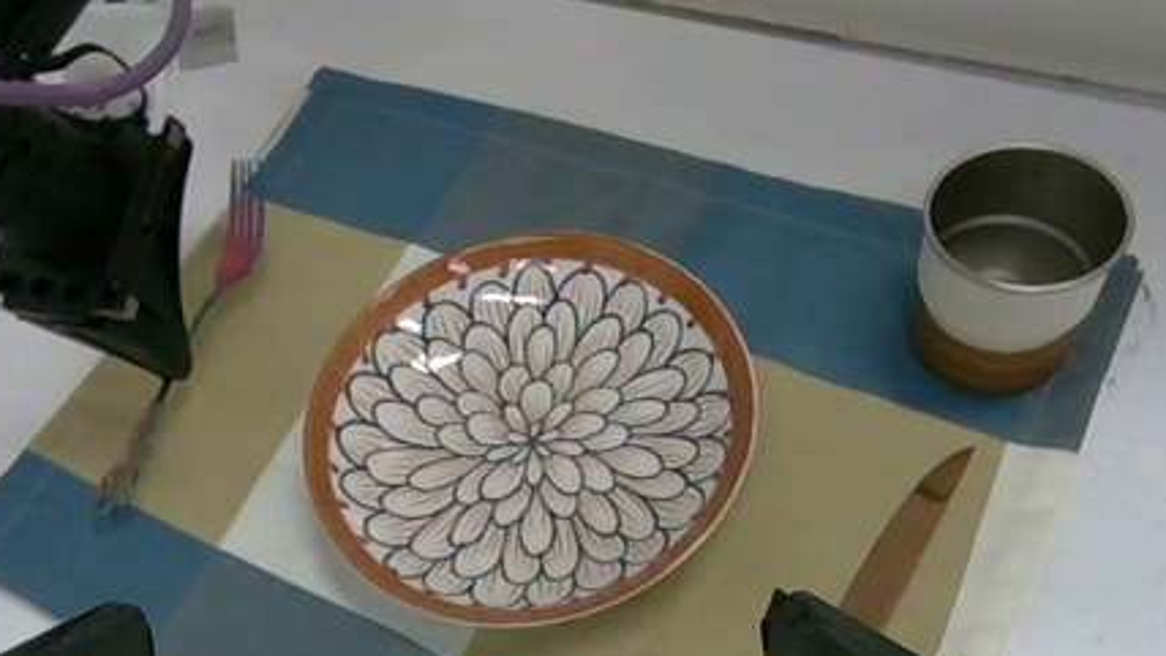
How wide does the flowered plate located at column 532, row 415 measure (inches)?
Approximately 8.0 in.

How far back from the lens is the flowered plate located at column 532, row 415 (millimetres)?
Approximately 510 mm.

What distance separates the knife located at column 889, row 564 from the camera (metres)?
Approximately 0.446 m.

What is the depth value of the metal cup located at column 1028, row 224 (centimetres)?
Approximately 46.3 cm.

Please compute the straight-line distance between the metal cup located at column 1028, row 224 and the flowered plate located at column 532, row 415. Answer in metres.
Approximately 0.233 m.

